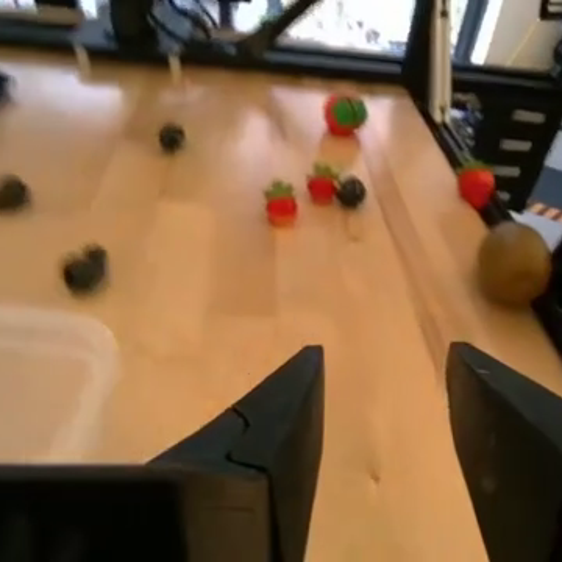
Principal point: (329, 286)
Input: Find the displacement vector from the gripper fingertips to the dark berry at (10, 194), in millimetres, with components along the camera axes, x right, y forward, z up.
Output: -253, 271, 89
